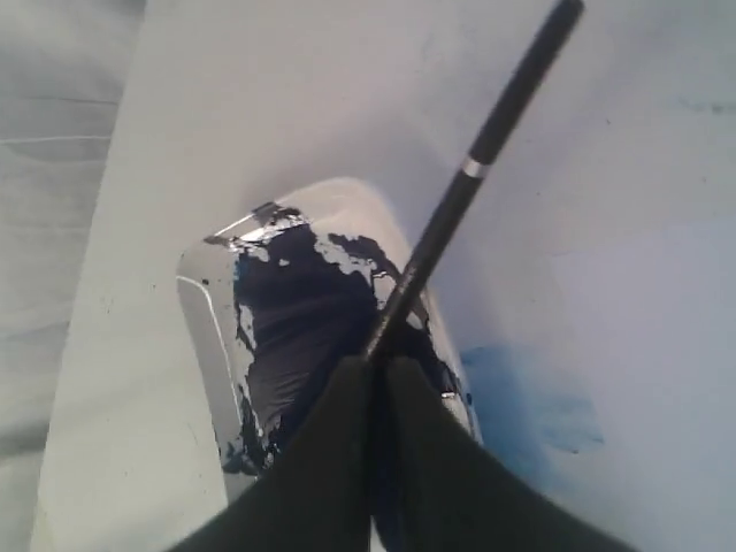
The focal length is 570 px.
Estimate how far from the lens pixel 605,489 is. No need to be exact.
21 cm.
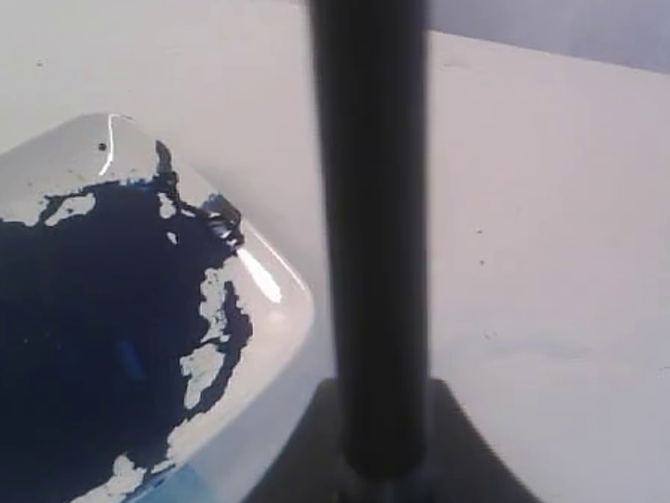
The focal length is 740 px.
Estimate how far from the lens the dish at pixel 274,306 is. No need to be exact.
38 cm.
